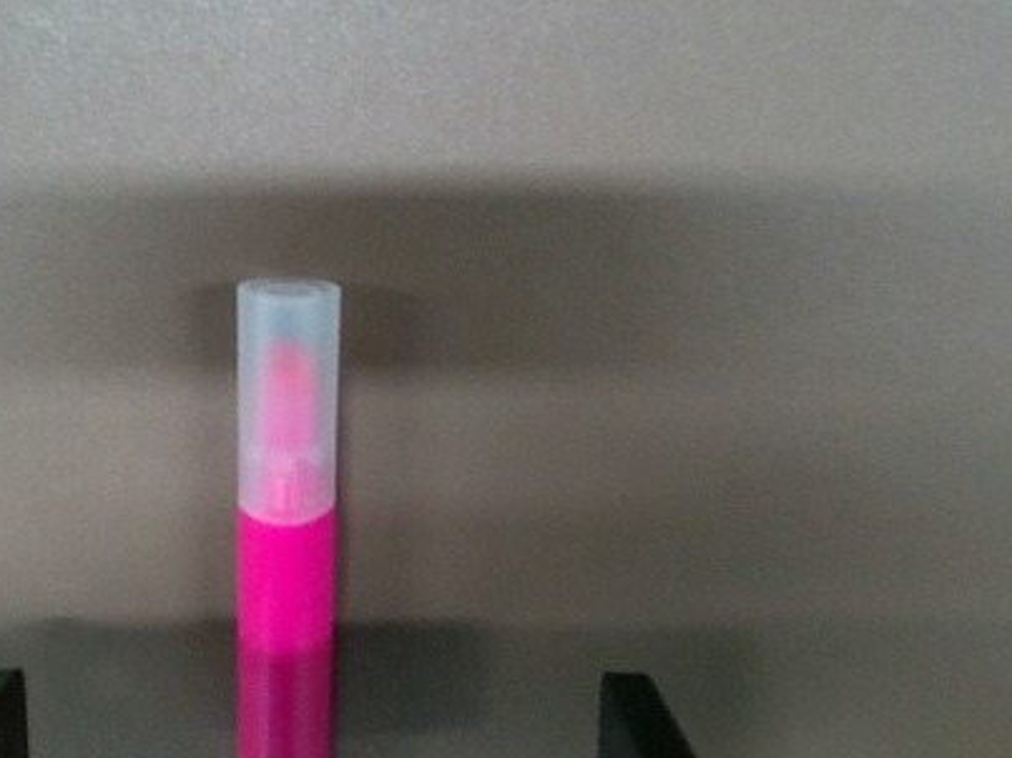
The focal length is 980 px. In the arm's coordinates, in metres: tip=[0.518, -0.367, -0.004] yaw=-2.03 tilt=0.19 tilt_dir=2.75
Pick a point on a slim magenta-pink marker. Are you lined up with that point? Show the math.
Slim magenta-pink marker: at (287, 571)
Going straight down, the gripper lands at: (315, 694)
Offset right in the picture ~ -0.003 m
Offset up in the picture ~ 0.028 m
Picture right, in the arm's axes = (cos(yaw), sin(yaw)) = (cos(-2.03), sin(-2.03)) = (-0.443, -0.896)
Picture up, in the arm's axes = (-sin(yaw), cos(yaw)) = (0.896, -0.443)
Move = offset right * picture right + offset up * picture up = -0.003 * (-0.443, -0.896) + 0.028 * (0.896, -0.443) = (0.026, -0.010) m
Target = tip + move = (0.518, -0.367) + (0.026, -0.010) = (0.544, -0.377) m
Distance to move = sqrt(0.026**2 + (-0.010)**2) = 0.028 m
Lined up (within 0.02 m)? 0.028 >= 0.02, so no
